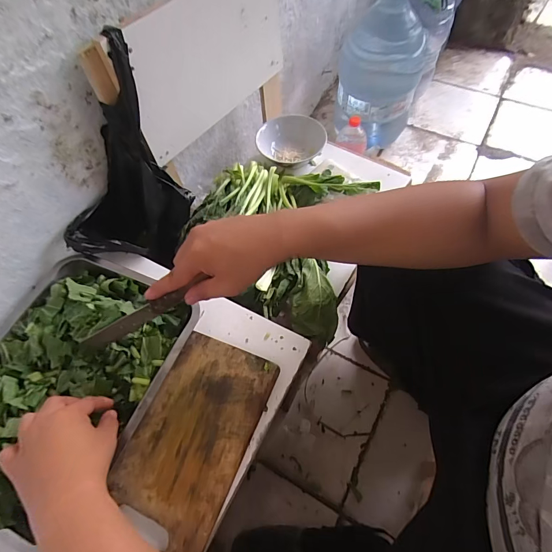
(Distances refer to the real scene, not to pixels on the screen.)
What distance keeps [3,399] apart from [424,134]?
4.206ft

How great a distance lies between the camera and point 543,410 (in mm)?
357

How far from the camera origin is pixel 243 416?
47.0 centimetres

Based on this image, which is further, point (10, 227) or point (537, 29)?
point (537, 29)

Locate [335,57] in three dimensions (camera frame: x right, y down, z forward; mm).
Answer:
(200, -737, 1204)

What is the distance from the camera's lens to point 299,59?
101.0cm

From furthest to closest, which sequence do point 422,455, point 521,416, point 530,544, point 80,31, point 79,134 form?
point 422,455, point 79,134, point 80,31, point 521,416, point 530,544

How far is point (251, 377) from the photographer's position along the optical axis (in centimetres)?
49.5

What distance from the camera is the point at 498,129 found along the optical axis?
1176 mm

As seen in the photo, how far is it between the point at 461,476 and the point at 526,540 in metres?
0.15

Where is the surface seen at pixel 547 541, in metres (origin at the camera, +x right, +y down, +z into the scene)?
(0.202, 0.198, 0.266)

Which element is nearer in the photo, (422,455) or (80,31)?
(80,31)

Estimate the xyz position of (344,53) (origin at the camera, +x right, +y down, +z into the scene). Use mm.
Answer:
(184, -600, 962)

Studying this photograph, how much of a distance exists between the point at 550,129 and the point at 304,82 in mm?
810

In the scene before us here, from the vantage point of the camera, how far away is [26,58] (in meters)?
0.43

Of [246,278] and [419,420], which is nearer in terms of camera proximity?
[246,278]

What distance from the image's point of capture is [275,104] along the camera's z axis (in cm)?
103.3

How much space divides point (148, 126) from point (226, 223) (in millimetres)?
284

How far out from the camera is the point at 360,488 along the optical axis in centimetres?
71.8

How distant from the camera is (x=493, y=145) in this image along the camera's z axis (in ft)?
3.77

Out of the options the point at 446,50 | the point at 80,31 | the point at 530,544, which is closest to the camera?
the point at 530,544

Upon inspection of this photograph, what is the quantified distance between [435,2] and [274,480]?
1.24 meters

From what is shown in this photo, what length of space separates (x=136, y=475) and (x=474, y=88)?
1.53 m
